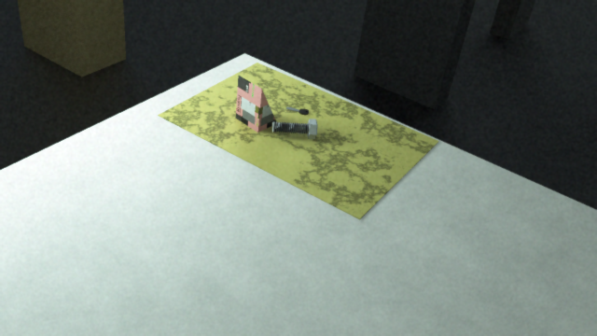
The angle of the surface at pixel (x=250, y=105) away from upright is 0 degrees.
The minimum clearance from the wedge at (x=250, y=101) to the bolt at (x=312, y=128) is 1.2 centimeters.
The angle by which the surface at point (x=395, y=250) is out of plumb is 90 degrees.
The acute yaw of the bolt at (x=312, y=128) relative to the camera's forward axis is 81 degrees.
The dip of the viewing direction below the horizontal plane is 36 degrees.
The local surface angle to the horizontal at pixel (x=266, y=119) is 90 degrees.
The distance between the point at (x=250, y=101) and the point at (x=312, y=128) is 11.8 centimeters.
